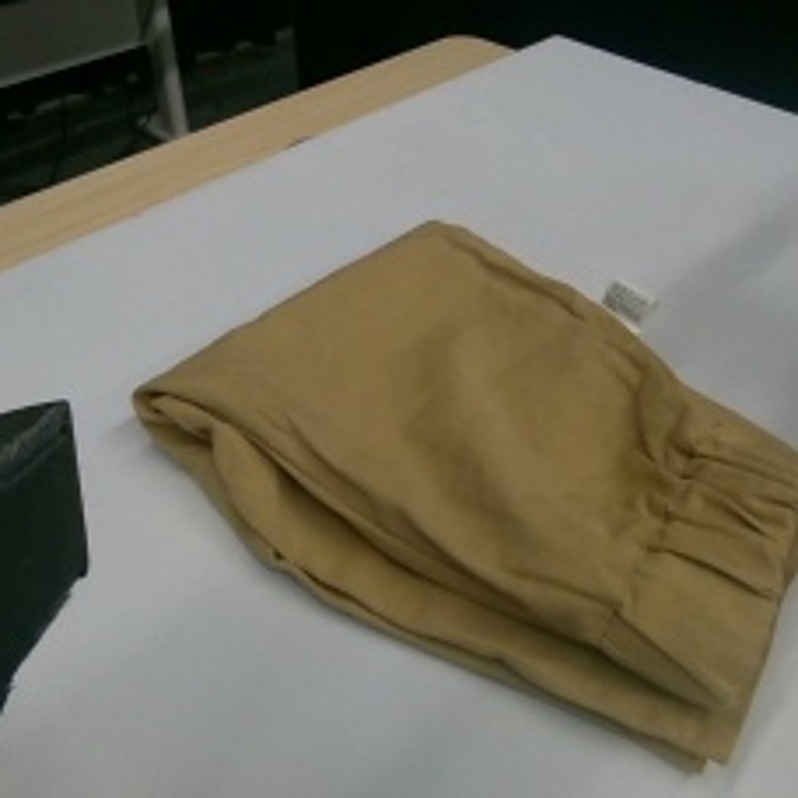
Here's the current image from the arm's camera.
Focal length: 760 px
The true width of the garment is 21.6 cm.
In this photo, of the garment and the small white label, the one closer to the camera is the garment.
